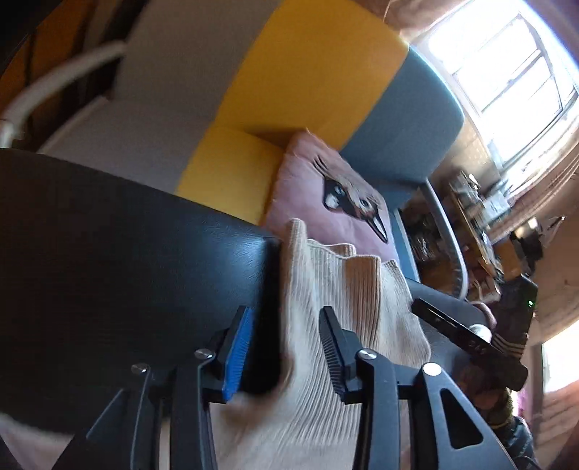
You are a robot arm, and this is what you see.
Note to self: check how much farther the spot at pixel 402,184 is from the camera than the spot at pixel 156,300.
59.7 cm
Tell me the distance from the viewpoint to the spot at pixel 130,145.
37.2 cm
Relative to the camera, is the spot at pixel 112,187 nearer than the spot at pixel 207,385? Answer yes or no.
no
Depth of the spot at pixel 333,295 from the viewer?
18.0 cm
